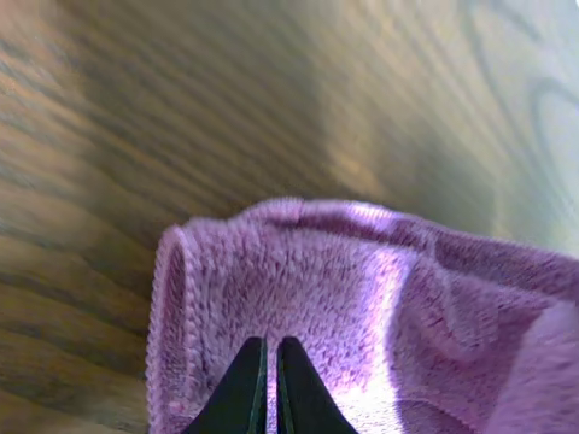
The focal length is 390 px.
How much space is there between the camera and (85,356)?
0.10 m

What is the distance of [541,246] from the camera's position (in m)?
0.26

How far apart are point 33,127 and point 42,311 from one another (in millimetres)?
43

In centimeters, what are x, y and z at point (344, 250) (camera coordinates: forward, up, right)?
(12.7, -1.1, 1.7)

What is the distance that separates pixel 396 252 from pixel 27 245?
0.370 feet

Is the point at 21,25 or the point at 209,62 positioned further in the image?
the point at 209,62

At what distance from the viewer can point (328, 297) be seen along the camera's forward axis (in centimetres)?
12.7

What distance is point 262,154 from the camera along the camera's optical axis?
127mm

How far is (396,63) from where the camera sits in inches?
6.62

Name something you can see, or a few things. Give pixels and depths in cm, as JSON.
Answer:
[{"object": "cloth", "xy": [387, 303], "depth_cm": 14.2}, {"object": "bench", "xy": [123, 110], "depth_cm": 10.0}]

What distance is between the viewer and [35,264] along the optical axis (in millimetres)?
88

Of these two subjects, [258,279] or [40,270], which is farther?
[258,279]

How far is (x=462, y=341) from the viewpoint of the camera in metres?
0.14

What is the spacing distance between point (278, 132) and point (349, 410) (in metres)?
0.10

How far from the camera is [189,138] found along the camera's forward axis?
112mm

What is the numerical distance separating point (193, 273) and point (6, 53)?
0.07m

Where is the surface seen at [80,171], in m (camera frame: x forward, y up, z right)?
(0.094, 0.011, -0.052)
